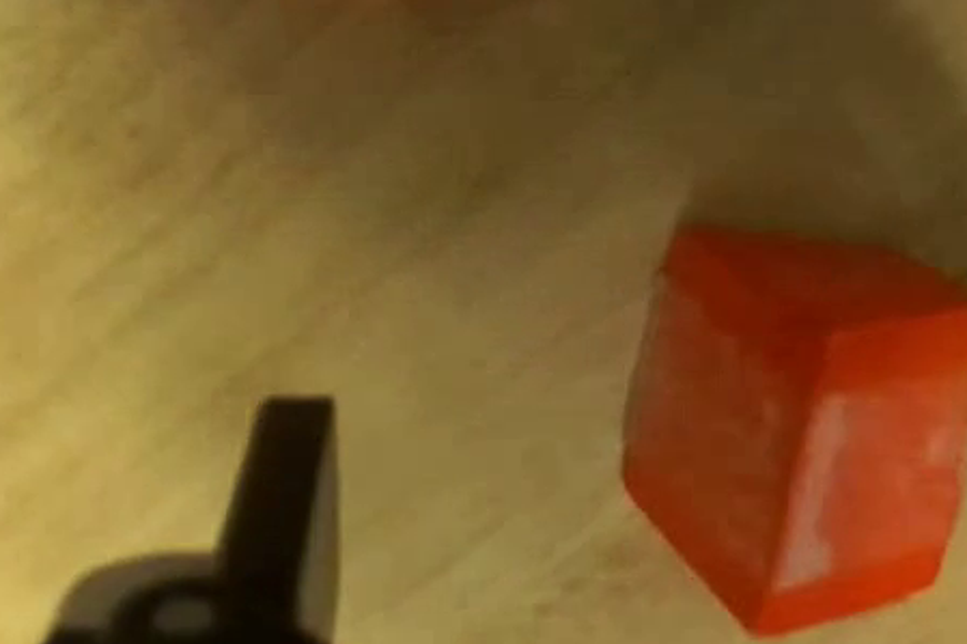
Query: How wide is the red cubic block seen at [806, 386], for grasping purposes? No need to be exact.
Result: 4 cm
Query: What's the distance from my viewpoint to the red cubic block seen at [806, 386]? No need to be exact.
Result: 18 cm
